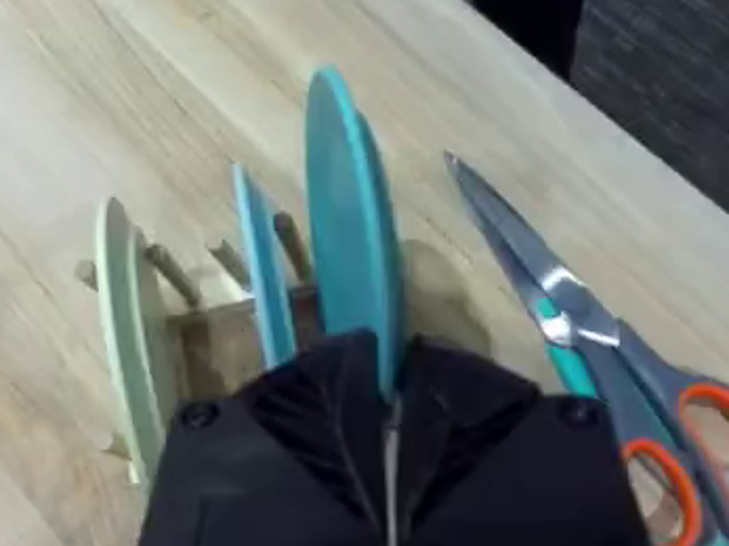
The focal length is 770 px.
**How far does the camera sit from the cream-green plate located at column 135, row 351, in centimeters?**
About 23.5 cm

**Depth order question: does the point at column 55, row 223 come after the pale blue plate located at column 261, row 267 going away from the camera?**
Yep

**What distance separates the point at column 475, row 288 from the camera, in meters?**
About 0.350 m

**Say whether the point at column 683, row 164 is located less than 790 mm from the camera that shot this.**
Nope

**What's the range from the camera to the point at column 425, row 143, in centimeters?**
About 37.6 cm

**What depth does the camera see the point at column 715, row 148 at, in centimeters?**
About 130.9 cm

